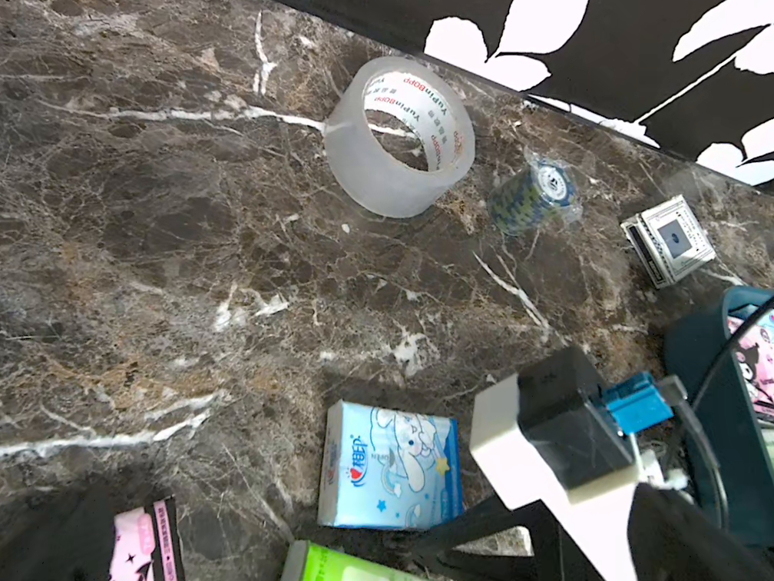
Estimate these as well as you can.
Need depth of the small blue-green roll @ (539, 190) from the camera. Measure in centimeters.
37.4
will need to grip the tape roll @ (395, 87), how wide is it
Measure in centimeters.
10.7
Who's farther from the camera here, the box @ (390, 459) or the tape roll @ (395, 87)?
tape roll
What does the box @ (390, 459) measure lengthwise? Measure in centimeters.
7.4
